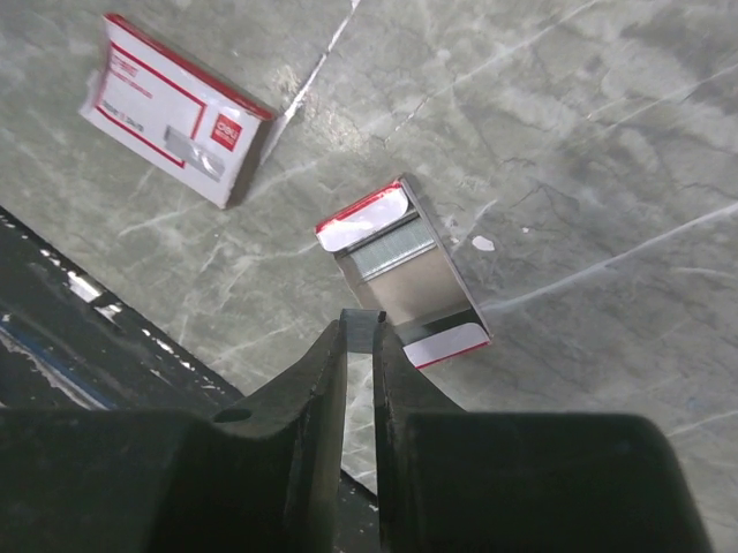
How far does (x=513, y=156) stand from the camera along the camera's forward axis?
0.497 ft

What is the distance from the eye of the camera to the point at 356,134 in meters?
0.16

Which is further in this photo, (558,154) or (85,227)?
(85,227)

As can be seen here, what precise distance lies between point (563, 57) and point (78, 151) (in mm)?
194

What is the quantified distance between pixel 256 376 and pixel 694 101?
20.0 cm

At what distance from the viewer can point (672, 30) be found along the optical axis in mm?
129

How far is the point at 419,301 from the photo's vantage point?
18.0 centimetres

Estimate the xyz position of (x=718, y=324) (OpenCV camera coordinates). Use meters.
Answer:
(0.119, 0.017, 0.156)

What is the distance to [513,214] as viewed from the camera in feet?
0.52

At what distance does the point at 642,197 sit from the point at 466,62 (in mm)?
72

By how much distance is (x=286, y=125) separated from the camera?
0.546 feet

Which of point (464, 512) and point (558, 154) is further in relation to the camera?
point (558, 154)

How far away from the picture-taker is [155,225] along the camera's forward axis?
0.20m

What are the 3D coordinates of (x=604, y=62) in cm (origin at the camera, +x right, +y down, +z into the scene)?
(6.9, -6.4, 13.5)

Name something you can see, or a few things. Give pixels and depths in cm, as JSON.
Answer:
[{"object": "open card tray", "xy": [432, 288], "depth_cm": 17.6}, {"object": "red-and-white box", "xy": [172, 110], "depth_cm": 16.2}]

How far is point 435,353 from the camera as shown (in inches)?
6.93

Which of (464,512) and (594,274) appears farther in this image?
(594,274)

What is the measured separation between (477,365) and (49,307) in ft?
0.71
